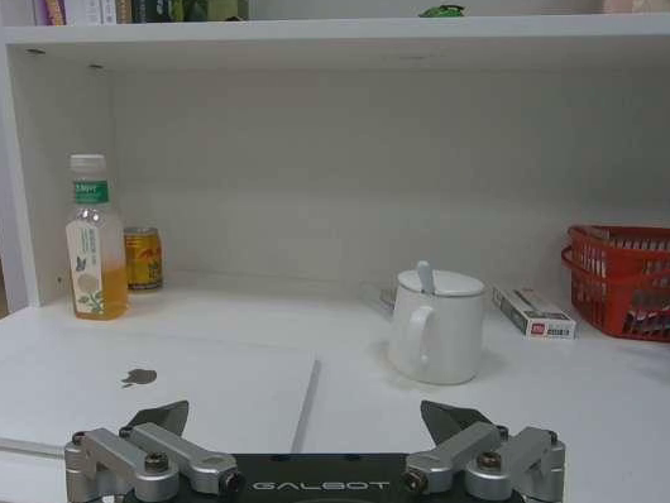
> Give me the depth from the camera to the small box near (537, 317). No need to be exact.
It's roughly 0.61 m from the lens.
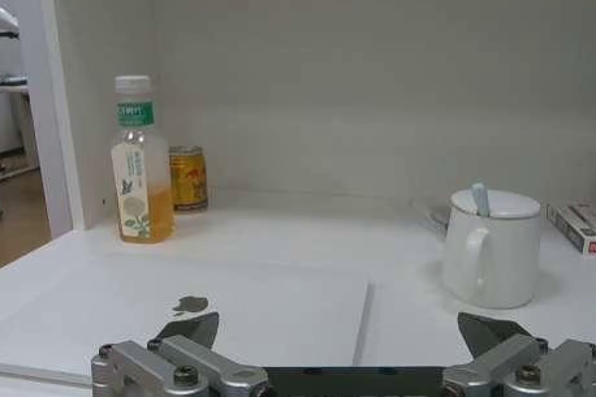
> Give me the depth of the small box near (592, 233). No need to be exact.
It's roughly 0.62 m from the lens.
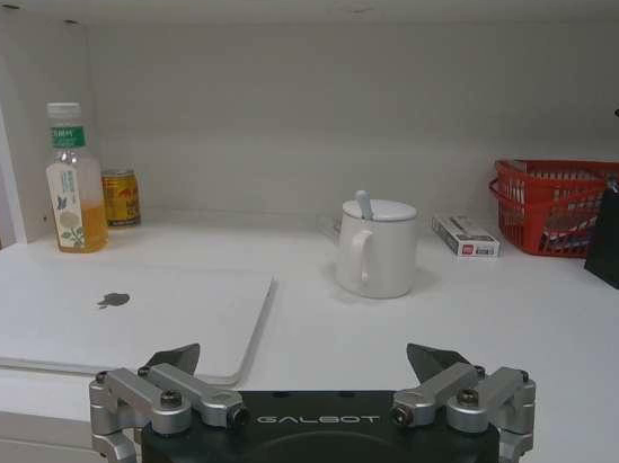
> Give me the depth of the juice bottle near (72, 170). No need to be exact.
It's roughly 0.58 m from the lens.
